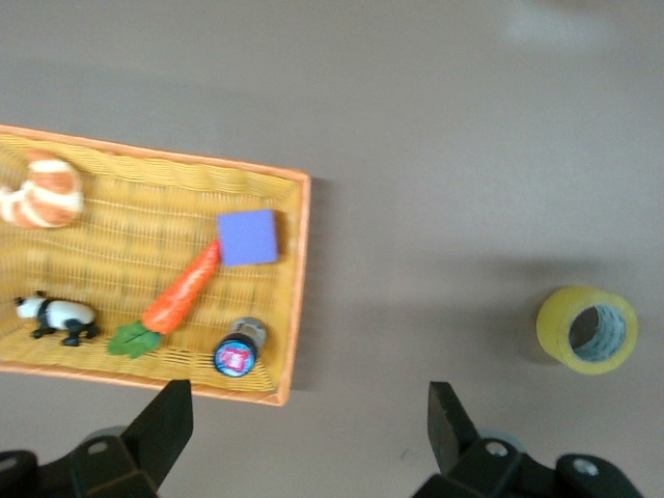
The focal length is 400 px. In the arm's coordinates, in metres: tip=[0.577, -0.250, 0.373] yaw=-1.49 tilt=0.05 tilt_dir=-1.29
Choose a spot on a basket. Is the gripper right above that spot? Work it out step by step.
Basket: at (146, 222)
Spot straight below the gripper: (313, 278)
Offset right in the image ≈ -0.213 m
Offset up in the image ≈ 0.079 m
Image right, in the arm's axes = (cos(yaw), sin(yaw)) = (cos(-1.49), sin(-1.49)) = (0.081, -0.997)
Image up, in the arm's axes = (-sin(yaw), cos(yaw)) = (0.997, 0.081)
Move = offset right · image right + offset up · image up = -0.213 · (0.081, -0.997) + 0.079 · (0.997, 0.081) = (0.062, 0.219) m
Target = tip + move = (0.577, -0.250) + (0.062, 0.219) = (0.639, -0.031) m
Length of the move = √(0.062² + 0.219²) = 0.228 m
Lined up (within 0.02 m)? 0.228 ≥ 0.02, so no
